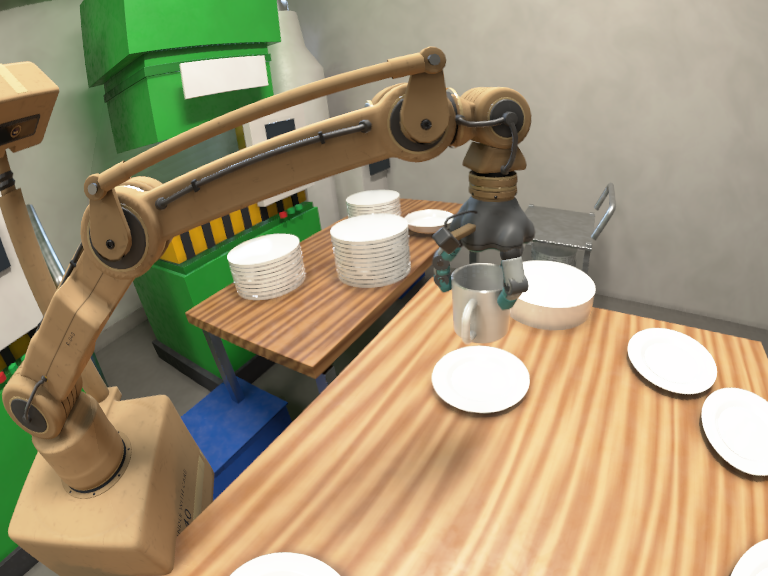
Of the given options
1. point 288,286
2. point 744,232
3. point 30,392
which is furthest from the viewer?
point 744,232

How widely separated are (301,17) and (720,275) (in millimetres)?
3999

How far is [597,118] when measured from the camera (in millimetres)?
2093

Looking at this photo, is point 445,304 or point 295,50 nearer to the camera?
point 445,304

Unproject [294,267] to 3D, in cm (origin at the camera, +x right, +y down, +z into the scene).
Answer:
(-35.6, -8.2, 149.7)

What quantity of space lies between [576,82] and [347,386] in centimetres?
239.2

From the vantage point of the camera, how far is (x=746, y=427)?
0.531 m

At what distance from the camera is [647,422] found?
63.4cm

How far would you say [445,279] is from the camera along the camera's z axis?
0.512 metres

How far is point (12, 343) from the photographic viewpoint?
3.413 ft

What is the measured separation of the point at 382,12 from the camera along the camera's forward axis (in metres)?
2.444

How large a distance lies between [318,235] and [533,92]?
68.18 inches

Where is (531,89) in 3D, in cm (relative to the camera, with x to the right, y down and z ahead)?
(100.1, -134.8, 223.4)

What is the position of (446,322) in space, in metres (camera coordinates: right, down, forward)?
(0.171, 0.095, 1.040)

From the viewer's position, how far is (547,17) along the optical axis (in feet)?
6.292

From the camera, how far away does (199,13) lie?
1.432m

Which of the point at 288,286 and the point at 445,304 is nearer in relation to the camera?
the point at 445,304

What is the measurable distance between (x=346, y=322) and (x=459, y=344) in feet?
1.518

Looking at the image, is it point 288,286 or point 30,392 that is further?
point 288,286

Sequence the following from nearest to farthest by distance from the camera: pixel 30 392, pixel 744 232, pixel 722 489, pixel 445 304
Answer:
pixel 30 392
pixel 722 489
pixel 445 304
pixel 744 232

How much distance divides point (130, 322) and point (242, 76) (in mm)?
2312

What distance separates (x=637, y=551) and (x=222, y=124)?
0.786m

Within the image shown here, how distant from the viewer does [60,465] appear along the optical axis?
1.374 feet
